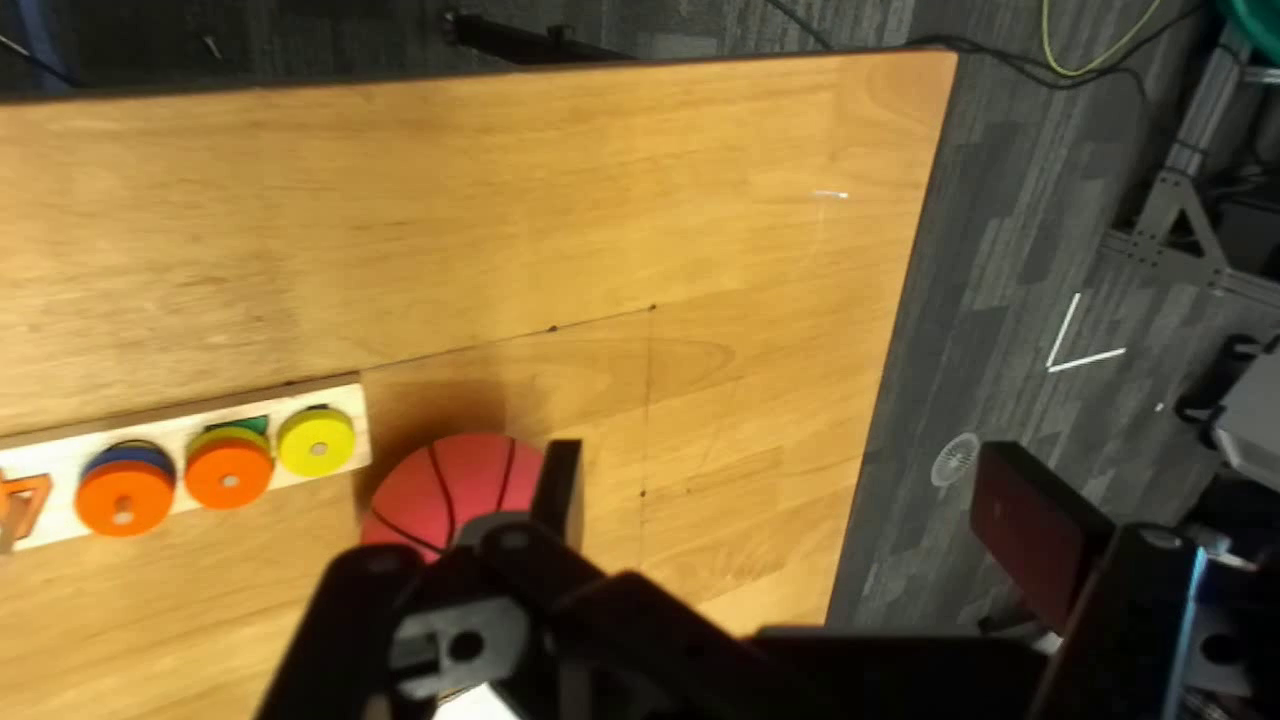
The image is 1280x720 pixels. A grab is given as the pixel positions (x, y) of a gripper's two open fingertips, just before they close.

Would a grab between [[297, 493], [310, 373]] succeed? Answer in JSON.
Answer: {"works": true}

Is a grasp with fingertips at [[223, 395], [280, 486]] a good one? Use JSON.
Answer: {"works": true}

